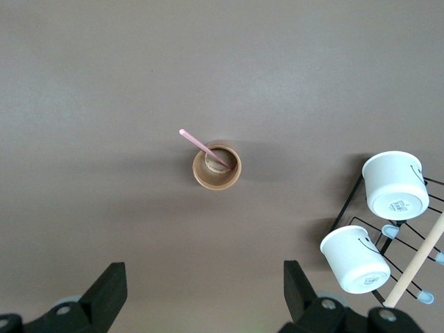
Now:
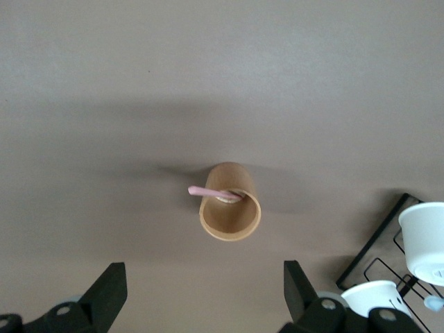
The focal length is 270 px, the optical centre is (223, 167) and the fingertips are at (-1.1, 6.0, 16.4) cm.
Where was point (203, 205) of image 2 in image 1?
[196, 161]
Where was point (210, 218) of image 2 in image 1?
[202, 176]
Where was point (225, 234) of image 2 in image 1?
[214, 186]
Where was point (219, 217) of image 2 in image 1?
[210, 178]
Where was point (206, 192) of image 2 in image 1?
[196, 141]
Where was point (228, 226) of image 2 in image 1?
[217, 182]
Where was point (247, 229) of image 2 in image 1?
[231, 181]
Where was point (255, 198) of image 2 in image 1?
[238, 155]
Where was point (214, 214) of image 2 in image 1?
[206, 176]
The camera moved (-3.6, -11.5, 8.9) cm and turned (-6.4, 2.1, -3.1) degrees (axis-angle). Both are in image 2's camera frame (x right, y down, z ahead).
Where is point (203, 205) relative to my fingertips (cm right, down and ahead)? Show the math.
Match in image 1: (196, 161)
Lens distortion: small
With the camera's turn undone = (196, 161) rotated by (6.4, -2.1, 3.1) degrees = (187, 129)
Shift in y = 129 - 205 = -76 px
Pixels from centre = 129 - 167 = -38 px
Depth = (focal length · move down - pixels from centre · move ahead) / shift = (270 · (-11.5) - (-38) · 8.9) / (-76) = (-3105 - (-338.2)) / (-76) = -2766.8 / (-76) = 36.4 cm
Right of the camera = (x - centre x) · depth / focal length = (203 - 223) · 36.4 / 270 = -2.7 cm
Down from the camera = (y - centre y) · depth / focal length = (205 - 167) · 36.4 / 270 = 5.1 cm
From the fingertips = (right, down, depth) - fingertips = (-2.7, 5.1, 36.4) - (-1.1, 6.0, 16.4) = (-1.6, -0.9, 20.0) cm
Between the fingers? no
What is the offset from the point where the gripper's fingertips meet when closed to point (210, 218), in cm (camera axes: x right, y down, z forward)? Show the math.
Match in image 1: (202, 176)
Lens distortion: small
With the camera's turn undone = (202, 176) rotated by (6.4, -2.1, 3.1) degrees = (192, 144)
Shift in y = 144 - 218 = -74 px
Pixels from centre = 144 - 167 = -23 px
Depth = (focal length · move down - pixels from centre · move ahead) / shift = (270 · (-11.5) - (-23) · 8.9) / (-74) = (-3105 - (-204.7)) / (-74) = -2900.3 / (-74) = 39.2 cm
Right of the camera = (x - centre x) · depth / focal length = (210 - 223) · 39.2 / 270 = -1.9 cm
Down from the camera = (y - centre y) · depth / focal length = (218 - 167) · 39.2 / 270 = 7.4 cm
From the fingertips = (right, down, depth) - fingertips = (-1.9, 7.4, 39.2) - (-1.1, 6.0, 16.4) = (-0.8, 1.4, 22.8) cm
Between the fingers? no
